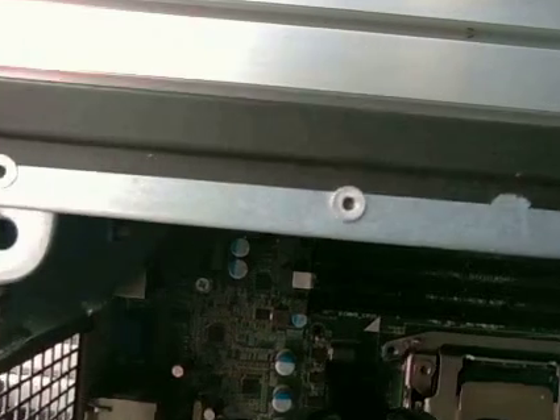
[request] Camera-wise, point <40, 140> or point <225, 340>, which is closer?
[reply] Point <40, 140>.
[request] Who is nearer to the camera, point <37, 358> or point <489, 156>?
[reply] Point <489, 156>.
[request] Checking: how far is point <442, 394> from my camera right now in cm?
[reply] 21.3 cm.
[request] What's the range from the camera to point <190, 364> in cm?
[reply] 22.6 cm.
